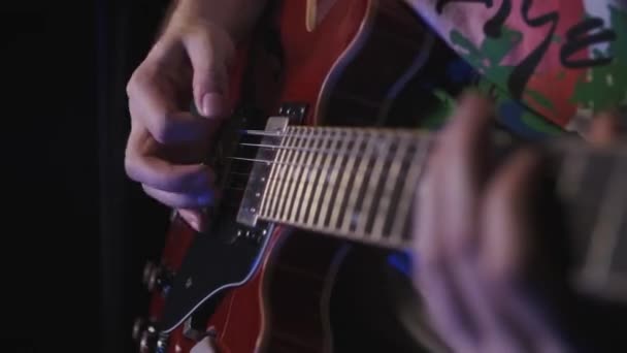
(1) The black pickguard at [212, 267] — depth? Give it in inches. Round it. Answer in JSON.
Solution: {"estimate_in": 26}
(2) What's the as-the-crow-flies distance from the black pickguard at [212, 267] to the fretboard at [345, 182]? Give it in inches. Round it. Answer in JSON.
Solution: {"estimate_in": 7}
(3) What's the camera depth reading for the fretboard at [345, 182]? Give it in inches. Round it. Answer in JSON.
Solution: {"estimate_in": 20}
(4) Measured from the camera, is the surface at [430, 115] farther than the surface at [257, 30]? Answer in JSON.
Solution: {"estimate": false}
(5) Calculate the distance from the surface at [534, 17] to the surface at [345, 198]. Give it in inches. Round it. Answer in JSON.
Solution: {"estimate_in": 7}
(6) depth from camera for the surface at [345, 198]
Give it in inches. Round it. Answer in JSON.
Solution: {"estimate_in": 20}
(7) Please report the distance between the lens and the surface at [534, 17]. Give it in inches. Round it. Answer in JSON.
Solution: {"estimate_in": 23}
